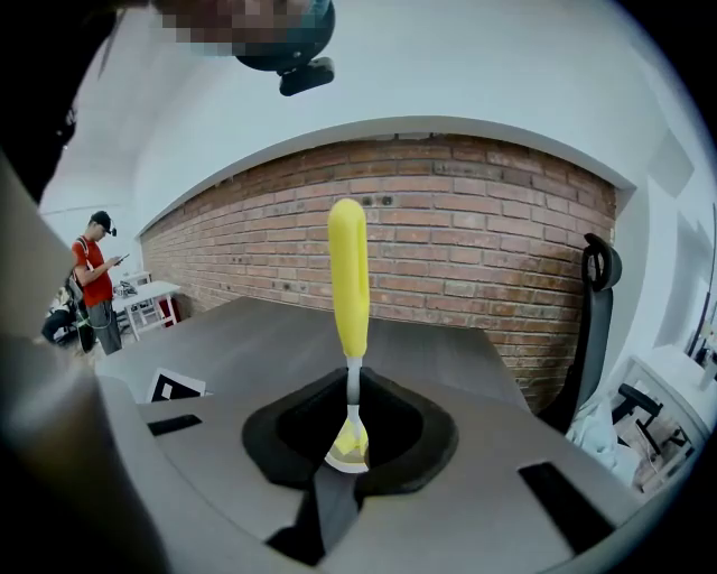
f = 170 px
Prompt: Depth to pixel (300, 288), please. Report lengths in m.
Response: 0.746 meters

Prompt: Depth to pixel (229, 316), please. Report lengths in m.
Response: 0.630 meters

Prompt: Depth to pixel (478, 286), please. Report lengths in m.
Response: 0.526 meters

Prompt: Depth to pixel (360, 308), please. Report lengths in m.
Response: 0.093 meters

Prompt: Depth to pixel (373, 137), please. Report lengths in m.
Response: 0.496 meters

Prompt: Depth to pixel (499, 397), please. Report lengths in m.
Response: 0.267 meters

